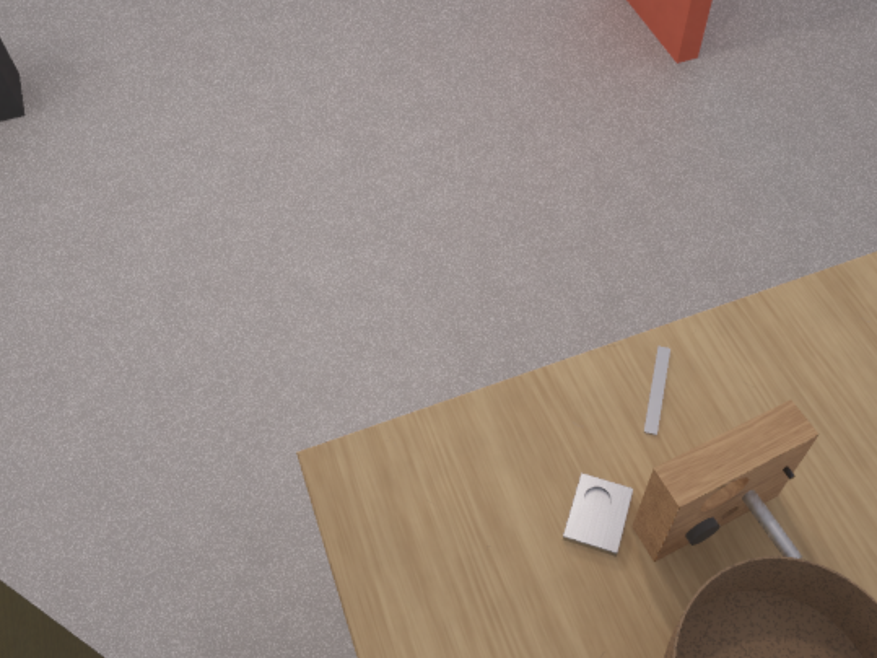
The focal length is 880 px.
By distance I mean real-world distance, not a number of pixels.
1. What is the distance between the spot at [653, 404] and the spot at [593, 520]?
Around 5.3 inches
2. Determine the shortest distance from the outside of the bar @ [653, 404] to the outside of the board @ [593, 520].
Around 2.4 inches
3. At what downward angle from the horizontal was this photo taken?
Around 56°
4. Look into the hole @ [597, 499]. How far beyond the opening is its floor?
Around 0.2 inches
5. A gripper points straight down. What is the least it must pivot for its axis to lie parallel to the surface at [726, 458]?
Around 90°
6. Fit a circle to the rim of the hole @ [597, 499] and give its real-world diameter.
Around 0.9 inches
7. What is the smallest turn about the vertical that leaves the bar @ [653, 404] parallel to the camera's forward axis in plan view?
Around 20°
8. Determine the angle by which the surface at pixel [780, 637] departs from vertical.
Around 90°
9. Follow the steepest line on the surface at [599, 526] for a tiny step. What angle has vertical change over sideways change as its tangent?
Around 0°
